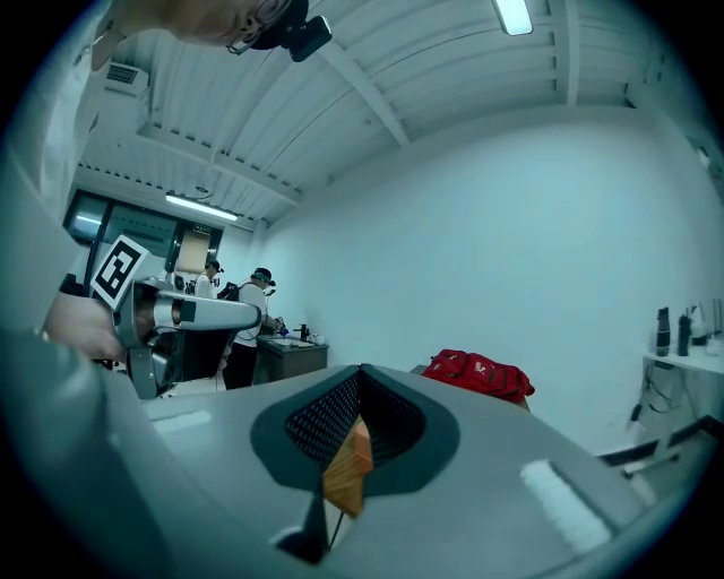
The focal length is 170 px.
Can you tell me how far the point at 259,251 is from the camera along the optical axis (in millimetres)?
3071

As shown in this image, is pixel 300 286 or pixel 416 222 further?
pixel 300 286

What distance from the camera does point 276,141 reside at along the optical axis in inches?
57.49

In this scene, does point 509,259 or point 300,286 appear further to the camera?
point 300,286

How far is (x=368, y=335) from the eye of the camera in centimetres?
131.5

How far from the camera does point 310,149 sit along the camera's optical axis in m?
1.62

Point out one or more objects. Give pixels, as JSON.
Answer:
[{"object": "table", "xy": [347, 469]}]

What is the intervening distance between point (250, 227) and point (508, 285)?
4097 mm

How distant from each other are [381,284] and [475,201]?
0.89m

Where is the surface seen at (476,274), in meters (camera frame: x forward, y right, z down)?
(0.915, 0.683, -0.065)

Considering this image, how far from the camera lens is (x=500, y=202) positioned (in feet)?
2.80

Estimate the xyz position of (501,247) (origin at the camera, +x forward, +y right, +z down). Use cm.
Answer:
(83.9, 82.2, -22.5)

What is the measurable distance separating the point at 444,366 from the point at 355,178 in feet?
6.32

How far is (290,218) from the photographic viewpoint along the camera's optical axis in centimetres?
251.1

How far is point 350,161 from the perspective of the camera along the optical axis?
1.80 meters

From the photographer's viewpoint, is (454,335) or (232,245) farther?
(232,245)

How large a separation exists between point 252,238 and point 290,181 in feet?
5.47

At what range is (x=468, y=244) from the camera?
3.165 ft
